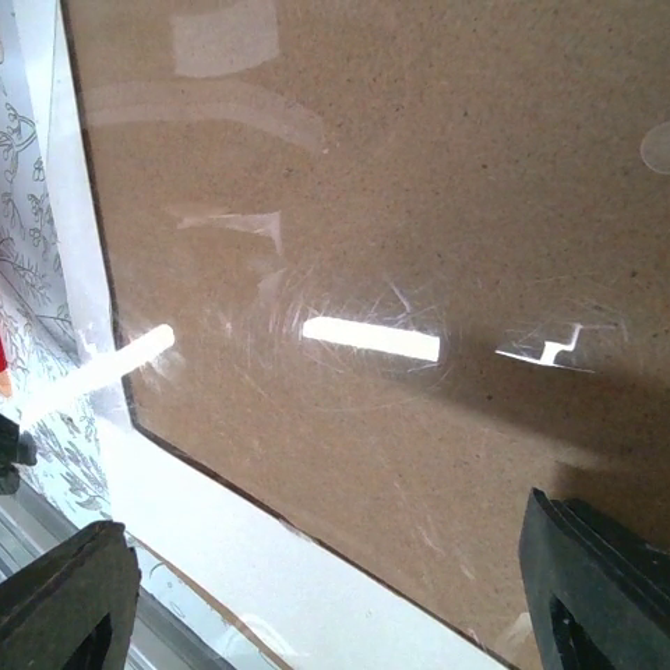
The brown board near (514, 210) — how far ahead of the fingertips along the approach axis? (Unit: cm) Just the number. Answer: 0.8
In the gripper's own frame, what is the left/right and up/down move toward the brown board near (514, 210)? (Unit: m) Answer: 0.023 to the right / 0.053 up
